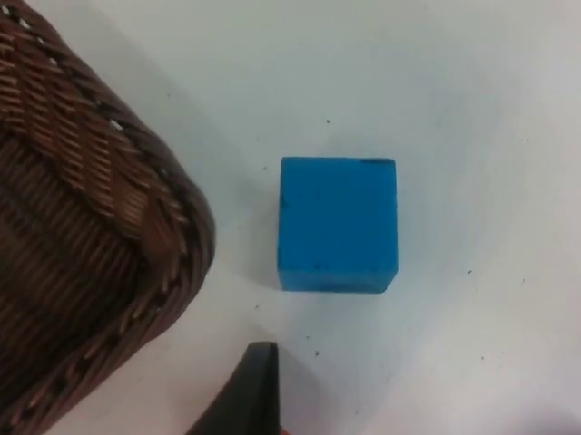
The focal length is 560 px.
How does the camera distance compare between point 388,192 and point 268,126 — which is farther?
point 268,126

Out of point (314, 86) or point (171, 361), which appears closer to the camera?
point (171, 361)

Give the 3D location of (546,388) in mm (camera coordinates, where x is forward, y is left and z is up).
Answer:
(247, -111, -71)

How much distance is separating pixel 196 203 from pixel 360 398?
0.12m

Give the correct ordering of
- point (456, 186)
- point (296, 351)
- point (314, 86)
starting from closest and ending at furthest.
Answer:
point (296, 351) → point (456, 186) → point (314, 86)

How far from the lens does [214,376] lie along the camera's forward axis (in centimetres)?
25.6

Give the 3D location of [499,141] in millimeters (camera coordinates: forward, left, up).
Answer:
(284, -104, 44)

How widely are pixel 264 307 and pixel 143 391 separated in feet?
0.22

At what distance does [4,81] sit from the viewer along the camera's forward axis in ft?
0.86

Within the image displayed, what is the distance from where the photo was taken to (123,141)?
0.22m

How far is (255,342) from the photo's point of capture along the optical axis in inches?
10.23

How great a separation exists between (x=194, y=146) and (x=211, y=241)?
0.10 meters

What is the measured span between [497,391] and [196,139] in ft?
0.62

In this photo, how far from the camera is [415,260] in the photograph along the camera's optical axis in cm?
26.7

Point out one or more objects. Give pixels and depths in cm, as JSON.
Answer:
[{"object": "blue cube", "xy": [338, 225], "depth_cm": 22.4}]

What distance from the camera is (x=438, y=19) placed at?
30.7cm

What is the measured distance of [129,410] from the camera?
25.3 cm

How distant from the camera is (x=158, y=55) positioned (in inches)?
12.19
